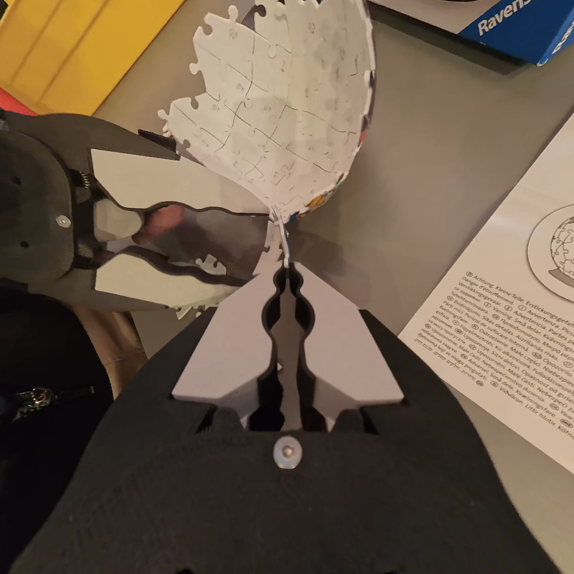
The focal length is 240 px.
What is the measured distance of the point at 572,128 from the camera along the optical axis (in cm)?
11.9

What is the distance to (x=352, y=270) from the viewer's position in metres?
0.16

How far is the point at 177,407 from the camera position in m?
0.06

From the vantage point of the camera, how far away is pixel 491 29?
0.405 feet

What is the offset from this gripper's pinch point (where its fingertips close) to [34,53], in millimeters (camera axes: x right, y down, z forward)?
(-292, -254, 125)

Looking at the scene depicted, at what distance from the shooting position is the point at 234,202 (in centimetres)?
14.0

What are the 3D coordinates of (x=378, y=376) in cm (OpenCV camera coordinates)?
(2.6, 2.6, 7.0)

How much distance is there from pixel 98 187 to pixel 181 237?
0.10 metres

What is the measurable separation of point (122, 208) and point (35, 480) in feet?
0.71

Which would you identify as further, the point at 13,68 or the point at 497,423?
the point at 13,68

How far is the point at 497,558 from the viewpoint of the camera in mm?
38

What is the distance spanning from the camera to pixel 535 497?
0.11m

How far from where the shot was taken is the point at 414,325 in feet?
0.45

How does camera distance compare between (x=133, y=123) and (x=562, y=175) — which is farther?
(x=133, y=123)

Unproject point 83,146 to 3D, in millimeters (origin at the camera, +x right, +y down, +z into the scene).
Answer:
(-99, -68, 117)

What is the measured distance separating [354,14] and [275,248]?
0.11m

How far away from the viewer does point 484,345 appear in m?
0.12

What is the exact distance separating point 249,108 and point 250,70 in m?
0.02

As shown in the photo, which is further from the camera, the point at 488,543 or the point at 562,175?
the point at 562,175

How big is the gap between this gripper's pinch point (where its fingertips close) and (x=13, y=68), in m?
0.42

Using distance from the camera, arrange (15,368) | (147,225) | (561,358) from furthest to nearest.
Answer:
(15,368) > (147,225) > (561,358)

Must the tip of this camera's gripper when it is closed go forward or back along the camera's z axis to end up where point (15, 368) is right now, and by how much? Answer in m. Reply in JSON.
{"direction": "forward", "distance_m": 0.048}

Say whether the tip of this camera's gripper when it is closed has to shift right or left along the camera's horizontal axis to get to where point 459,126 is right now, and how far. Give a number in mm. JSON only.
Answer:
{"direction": "right", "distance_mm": 101}

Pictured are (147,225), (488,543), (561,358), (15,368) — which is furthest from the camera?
(15,368)

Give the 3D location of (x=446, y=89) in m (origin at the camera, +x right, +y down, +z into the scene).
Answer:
(0.098, -0.121, 0.148)

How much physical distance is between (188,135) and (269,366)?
0.17 meters

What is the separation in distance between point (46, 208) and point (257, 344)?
129 millimetres
